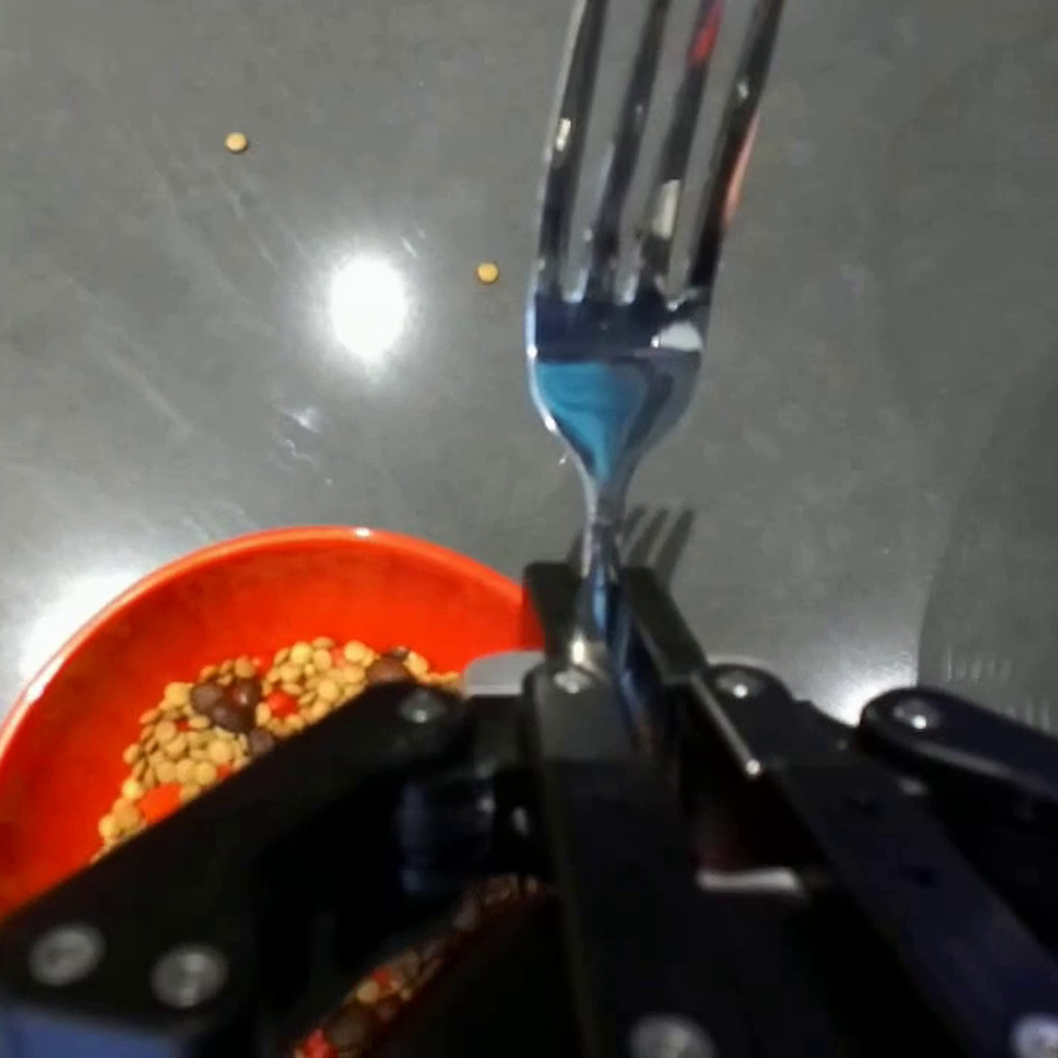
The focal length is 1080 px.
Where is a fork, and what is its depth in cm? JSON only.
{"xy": [616, 321], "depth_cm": 14.9}
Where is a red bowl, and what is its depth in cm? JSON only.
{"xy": [282, 585], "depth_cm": 23.3}
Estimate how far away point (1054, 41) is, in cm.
32.9
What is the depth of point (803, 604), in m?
0.282
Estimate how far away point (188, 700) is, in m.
0.243
